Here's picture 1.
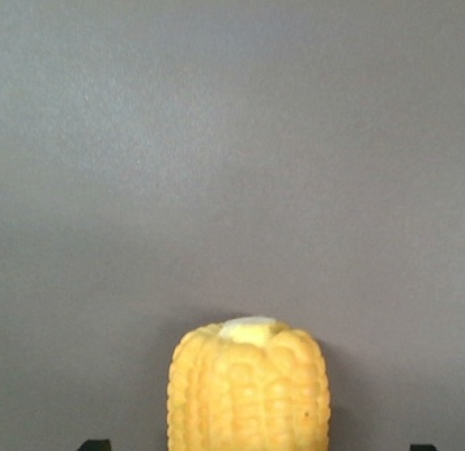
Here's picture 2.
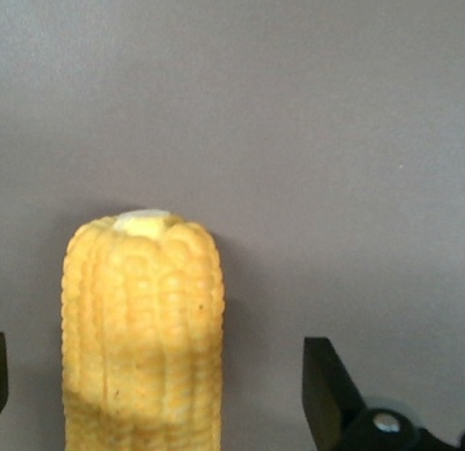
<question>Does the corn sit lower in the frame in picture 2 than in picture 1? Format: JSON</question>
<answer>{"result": "no"}</answer>
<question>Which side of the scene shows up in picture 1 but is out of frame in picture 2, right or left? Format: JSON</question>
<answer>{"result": "left"}</answer>
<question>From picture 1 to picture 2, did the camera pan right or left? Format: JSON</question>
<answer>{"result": "right"}</answer>
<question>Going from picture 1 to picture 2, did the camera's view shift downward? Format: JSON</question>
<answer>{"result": "yes"}</answer>
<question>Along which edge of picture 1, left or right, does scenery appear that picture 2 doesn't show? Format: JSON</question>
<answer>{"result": "left"}</answer>
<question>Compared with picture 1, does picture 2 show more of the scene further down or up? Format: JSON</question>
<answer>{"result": "down"}</answer>
